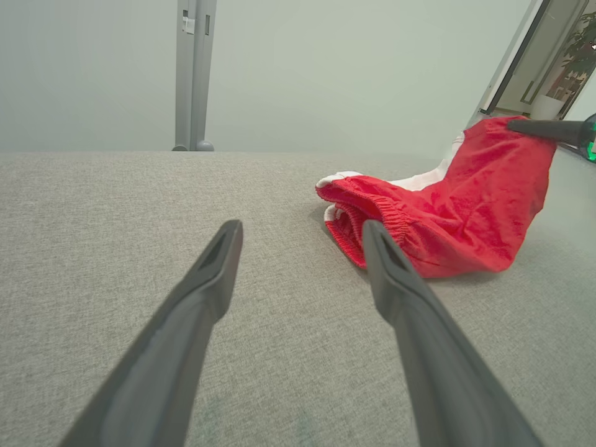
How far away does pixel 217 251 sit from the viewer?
0.093m

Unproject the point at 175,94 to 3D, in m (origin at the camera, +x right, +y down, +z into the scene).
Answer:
(-0.255, -0.270, 0.618)

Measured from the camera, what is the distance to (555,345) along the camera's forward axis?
10.33 inches

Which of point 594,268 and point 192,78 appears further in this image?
point 192,78

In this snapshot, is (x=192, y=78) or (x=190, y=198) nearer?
(x=190, y=198)

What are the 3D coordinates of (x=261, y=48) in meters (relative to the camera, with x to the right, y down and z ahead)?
(-0.080, -0.384, 0.646)

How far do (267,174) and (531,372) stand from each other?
31.1cm

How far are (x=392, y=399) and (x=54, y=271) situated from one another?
0.738ft

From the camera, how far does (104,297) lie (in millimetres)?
184

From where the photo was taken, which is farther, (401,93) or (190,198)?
(401,93)

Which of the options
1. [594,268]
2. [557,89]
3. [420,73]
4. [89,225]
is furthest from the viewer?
[557,89]

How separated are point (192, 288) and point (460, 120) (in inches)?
49.25

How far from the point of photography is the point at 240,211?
288 mm

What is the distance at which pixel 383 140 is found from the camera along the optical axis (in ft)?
3.231

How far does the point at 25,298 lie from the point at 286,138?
28.03 inches

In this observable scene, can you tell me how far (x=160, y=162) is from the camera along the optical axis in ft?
1.123

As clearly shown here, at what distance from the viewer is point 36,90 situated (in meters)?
0.503

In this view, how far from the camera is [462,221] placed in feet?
1.031

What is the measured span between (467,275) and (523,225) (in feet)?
0.256

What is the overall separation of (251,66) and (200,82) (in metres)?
0.119

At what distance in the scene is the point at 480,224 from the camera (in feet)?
1.016

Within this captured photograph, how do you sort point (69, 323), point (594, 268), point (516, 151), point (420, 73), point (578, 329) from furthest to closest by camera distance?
point (420, 73), point (594, 268), point (516, 151), point (578, 329), point (69, 323)

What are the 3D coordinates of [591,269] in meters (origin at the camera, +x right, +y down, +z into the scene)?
(0.393, 0.061, 0.398)
